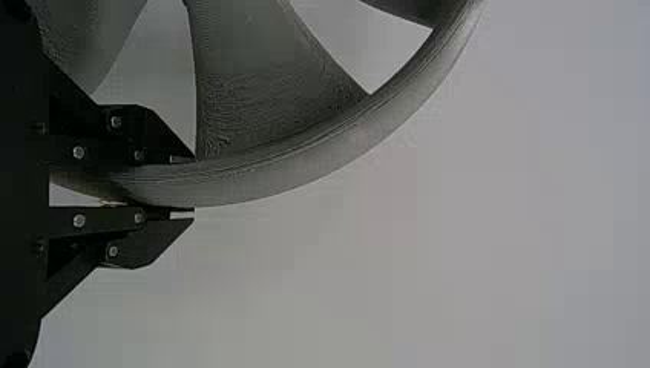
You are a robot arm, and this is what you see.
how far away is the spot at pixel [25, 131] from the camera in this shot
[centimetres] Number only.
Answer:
7.4
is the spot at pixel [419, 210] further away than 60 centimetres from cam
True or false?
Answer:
False.
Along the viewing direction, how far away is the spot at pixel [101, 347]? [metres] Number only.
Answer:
0.256
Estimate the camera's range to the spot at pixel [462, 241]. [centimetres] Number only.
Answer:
24.6
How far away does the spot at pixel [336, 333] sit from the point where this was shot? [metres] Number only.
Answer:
0.247
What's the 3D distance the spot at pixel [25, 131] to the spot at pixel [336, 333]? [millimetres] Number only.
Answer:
225
